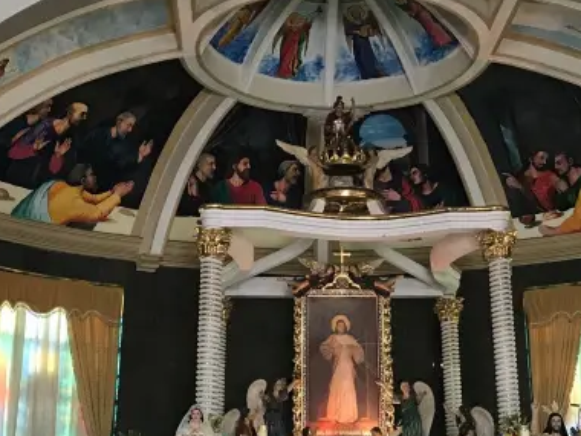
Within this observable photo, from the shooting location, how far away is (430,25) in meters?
14.4

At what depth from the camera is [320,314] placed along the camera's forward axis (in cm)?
1475

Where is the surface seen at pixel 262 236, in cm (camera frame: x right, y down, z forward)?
(-43, 28, 1600)

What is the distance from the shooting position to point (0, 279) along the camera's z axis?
14.5 m

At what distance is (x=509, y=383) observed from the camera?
43.3 ft

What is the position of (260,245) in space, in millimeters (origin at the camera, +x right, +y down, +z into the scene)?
(-456, 421, 16193)

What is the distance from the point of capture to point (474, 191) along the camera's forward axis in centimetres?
1577

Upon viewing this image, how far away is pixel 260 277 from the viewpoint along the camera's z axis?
15.9 meters

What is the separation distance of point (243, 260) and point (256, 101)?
8.12 ft

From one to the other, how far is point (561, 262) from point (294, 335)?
422 cm

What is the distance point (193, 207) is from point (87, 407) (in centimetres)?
337

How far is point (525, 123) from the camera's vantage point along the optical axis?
15.3m

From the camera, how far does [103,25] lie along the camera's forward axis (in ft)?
42.5

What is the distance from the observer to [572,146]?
1515 cm

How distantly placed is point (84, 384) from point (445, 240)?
213 inches

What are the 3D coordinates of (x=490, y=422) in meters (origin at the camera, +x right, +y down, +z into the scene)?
(2.84, 2.91, 14.84)

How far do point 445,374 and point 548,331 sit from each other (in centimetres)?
172

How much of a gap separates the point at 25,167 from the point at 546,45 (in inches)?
288
